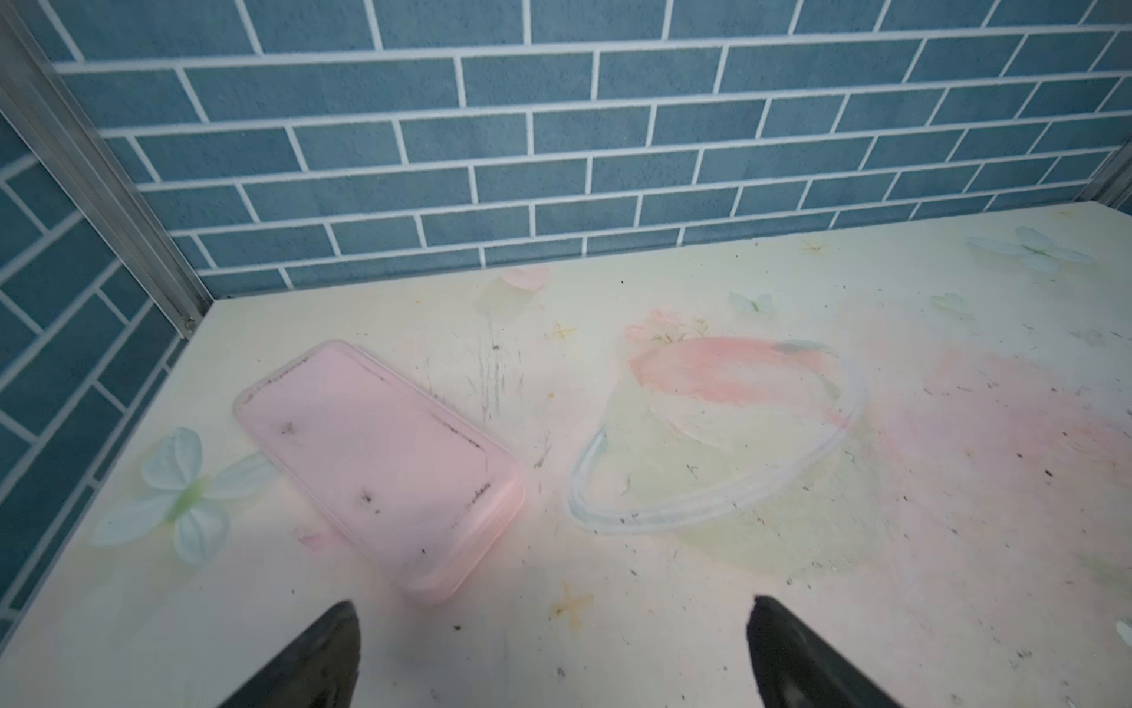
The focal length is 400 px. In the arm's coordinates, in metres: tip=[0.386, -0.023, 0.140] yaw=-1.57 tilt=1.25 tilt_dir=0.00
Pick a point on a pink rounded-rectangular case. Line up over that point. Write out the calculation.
Pink rounded-rectangular case: at (380, 466)
Where the gripper would land: below the picture
Gap right in the picture ≈ -0.101 m
Gap up in the picture ≈ 0.108 m
Picture right, in the arm's axes = (cos(yaw), sin(yaw)) = (cos(-1.57), sin(-1.57)) = (0.001, -1.000)
Picture up, in the arm's axes = (-sin(yaw), cos(yaw)) = (1.000, 0.001)
Move = gap right * picture right + gap up * picture up = -0.101 * (0.001, -1.000) + 0.108 * (1.000, 0.001) = (0.108, 0.101) m
Target = tip + move = (0.386, -0.023) + (0.108, 0.101) = (0.494, 0.078) m
Distance to move = sqrt(0.108^2 + 0.101^2) = 0.148 m
Lined up to begin with (within 0.02 m)? 0.148 >= 0.02, so no
